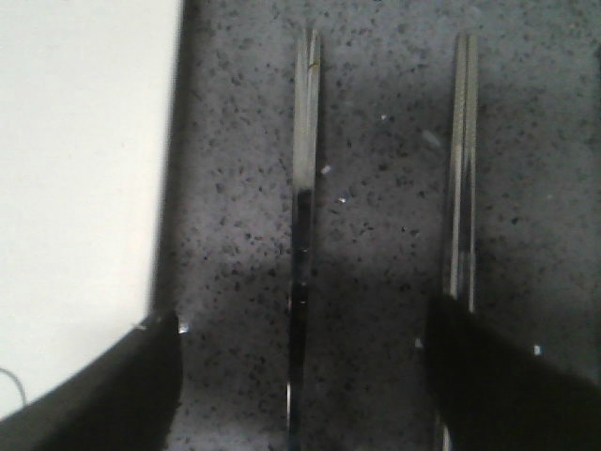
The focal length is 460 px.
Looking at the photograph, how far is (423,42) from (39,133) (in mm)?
134

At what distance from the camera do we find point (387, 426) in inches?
5.98

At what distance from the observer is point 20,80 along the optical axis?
15.7cm

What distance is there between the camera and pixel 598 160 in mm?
160

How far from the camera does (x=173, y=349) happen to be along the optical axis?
109mm

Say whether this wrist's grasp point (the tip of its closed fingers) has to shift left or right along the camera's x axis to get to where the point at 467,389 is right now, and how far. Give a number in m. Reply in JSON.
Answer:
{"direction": "right", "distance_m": 0.031}

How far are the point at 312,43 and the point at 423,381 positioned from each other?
0.395ft

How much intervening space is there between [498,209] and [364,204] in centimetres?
4.5

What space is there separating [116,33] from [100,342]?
0.104 m

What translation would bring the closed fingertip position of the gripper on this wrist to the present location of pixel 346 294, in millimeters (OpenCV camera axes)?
(14, -5, 39)

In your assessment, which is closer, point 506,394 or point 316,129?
point 506,394

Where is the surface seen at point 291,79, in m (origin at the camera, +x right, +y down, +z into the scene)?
(-0.002, -0.047, 0.161)

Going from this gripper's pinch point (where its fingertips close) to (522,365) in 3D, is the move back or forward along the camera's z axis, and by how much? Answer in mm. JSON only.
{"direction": "back", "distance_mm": 34}

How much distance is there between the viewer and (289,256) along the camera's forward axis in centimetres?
15.6

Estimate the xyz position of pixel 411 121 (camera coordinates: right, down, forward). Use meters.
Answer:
(0.039, -0.032, 0.160)

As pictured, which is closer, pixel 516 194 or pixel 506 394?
pixel 506 394

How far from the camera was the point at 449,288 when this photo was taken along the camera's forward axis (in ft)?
0.509

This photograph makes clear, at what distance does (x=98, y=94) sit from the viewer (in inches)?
6.19

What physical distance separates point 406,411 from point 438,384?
0.048 m

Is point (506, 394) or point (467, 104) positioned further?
point (467, 104)

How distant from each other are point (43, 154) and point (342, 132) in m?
0.100

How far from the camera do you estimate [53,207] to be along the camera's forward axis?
15.4 cm

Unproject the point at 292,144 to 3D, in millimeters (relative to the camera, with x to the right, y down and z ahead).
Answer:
(-2, -24, 159)

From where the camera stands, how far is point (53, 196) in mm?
155

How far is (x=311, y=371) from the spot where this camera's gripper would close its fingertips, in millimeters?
42
